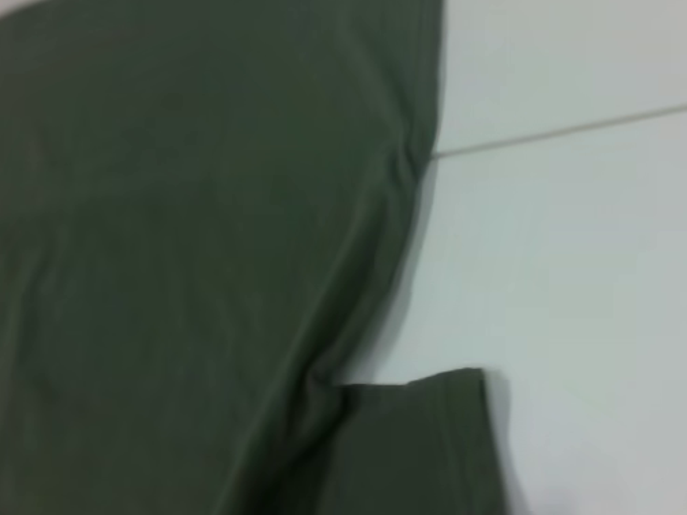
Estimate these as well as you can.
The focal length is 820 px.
The distance between the lens and the surface at column 139, row 172 is 53 cm.
The surface at column 126, row 439 and the surface at column 126, row 377 are 4 cm apart.
Going straight from the surface at column 139, row 172 to the surface at column 186, row 470 covers 22 cm.
Of the surface at column 186, row 470 and the surface at column 191, row 211, the one in front from the camera's view is the surface at column 186, row 470.
The z-distance from the camera to the surface at column 195, row 353 is 42 cm.
The surface at column 126, row 377 has a depth from the camera of 43 cm.
